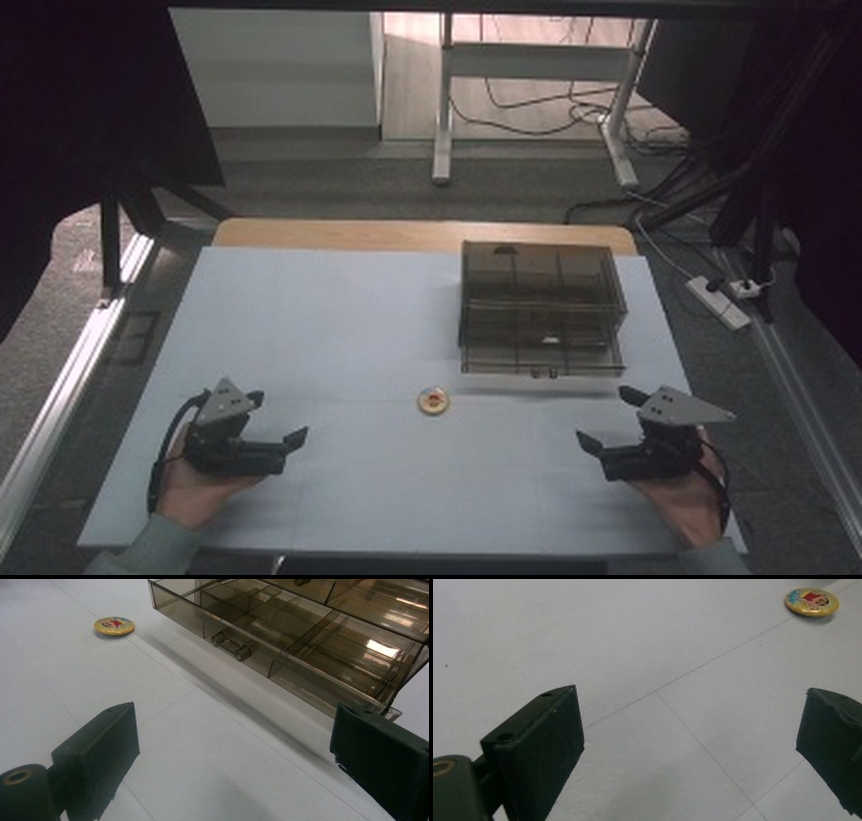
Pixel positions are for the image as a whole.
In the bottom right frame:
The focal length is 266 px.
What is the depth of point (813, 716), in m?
0.087
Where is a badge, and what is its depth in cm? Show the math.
Location: (812, 602)
Opposite edges: (784, 602), (838, 602)
Apparent size = 838 - 784 = 54 px
True size ≈ 4.5 cm
Distance = focal length × true size / apparent size = 266 × 4.5 / 54 = 22.2 cm
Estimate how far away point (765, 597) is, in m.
0.239
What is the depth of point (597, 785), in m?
0.142
